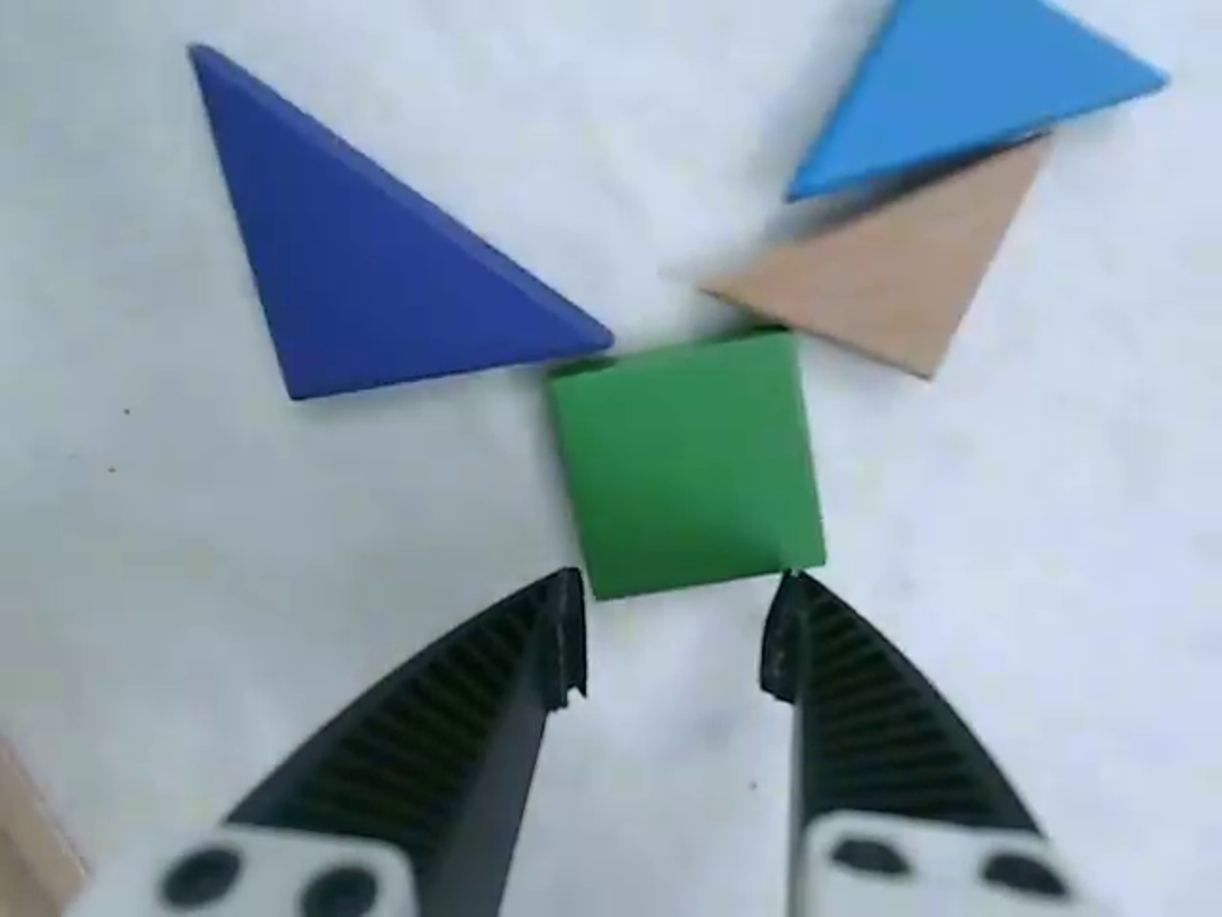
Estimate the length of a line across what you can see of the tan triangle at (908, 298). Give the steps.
Actual span ~ 2.3 cm
Endpoints: (871, 207), (937, 368)
Span in pixels = sqrt((937 - 871)**2 + (368 - 207)**2) = 174 px
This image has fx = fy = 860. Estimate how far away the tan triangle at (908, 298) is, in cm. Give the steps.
Depth = focal length * actual span / span in pixels = 860 * 2.3 / 174 = 11.4 cm
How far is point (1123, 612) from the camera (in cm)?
13.3
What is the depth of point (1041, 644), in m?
0.136
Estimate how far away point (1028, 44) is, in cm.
10.1
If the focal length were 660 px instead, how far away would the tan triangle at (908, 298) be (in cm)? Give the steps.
Depth = focal length * actual span / span in pixels = 660 * 2.3 / 174 = 8.7 cm
